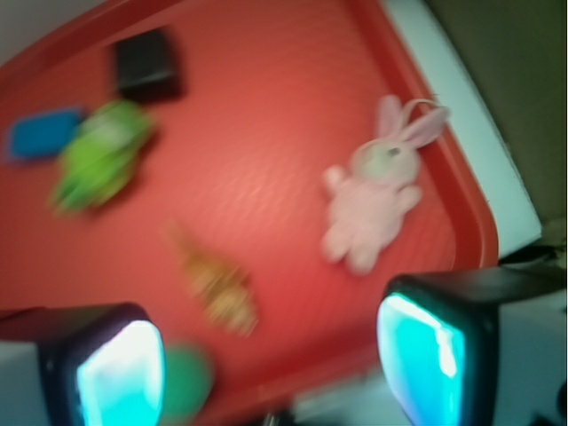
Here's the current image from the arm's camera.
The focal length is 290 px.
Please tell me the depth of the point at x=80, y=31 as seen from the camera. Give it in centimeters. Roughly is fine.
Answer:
22
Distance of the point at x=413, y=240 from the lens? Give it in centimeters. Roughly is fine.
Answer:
18
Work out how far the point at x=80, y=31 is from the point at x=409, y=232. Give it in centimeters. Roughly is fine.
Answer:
29
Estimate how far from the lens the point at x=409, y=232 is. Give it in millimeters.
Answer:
185
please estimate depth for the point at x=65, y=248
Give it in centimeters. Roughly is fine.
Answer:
21
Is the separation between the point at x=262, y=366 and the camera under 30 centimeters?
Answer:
yes
